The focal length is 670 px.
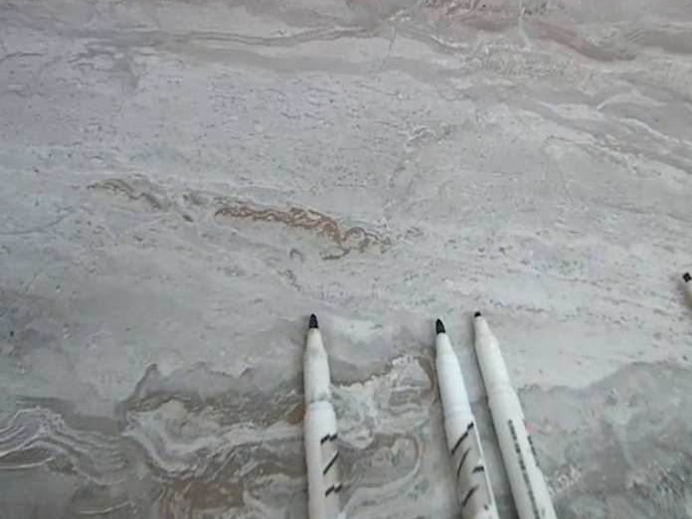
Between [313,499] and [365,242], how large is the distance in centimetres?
9.7

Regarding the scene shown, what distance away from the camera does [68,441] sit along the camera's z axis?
0.216 m

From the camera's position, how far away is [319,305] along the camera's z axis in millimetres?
245

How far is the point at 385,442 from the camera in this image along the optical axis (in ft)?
0.705

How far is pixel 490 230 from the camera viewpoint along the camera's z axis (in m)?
0.267

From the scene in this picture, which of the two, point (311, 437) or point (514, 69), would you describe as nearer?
point (311, 437)

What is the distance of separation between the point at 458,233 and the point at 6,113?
8.04 inches

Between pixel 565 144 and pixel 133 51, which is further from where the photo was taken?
pixel 133 51

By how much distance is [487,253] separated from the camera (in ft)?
0.850

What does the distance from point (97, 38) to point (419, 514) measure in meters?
0.266

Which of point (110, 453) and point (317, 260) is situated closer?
point (110, 453)

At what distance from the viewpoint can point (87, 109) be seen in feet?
1.010

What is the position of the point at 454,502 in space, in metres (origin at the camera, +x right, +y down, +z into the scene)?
(0.033, 0.066, 0.204)

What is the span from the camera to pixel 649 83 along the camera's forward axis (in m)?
0.325

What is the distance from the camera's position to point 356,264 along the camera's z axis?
256mm

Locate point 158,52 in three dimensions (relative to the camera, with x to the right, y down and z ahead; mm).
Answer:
(-92, -97, 334)

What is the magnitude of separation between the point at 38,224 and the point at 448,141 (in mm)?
170

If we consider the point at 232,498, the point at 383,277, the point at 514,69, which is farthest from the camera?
the point at 514,69

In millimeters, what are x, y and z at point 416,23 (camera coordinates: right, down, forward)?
(39, -121, 355)

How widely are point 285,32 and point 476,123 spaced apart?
0.114 m

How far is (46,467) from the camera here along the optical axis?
0.696ft

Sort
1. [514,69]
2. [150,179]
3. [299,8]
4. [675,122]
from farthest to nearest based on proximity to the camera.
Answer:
[299,8], [514,69], [675,122], [150,179]

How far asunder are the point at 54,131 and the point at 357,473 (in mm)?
193
